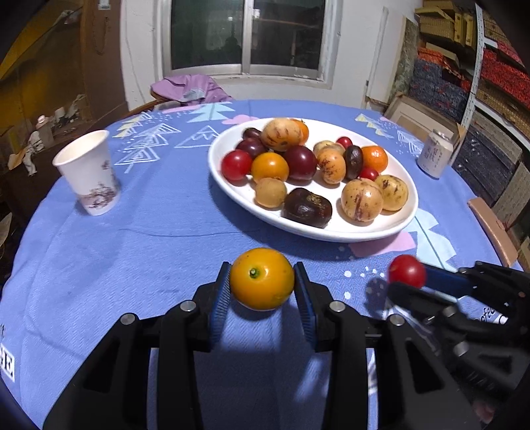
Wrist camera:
Q1. How wide must the gripper open to fit around the yellow-orange tomato?
A1. 34 millimeters

Q2. Measure how far the yellow-orange tomato near column 261, row 278 and the purple cloth near column 189, row 87 are from each other.
A2. 1045 millimeters

Q3. Is the purple cloth or the yellow-orange tomato the nearer one?
A3. The yellow-orange tomato

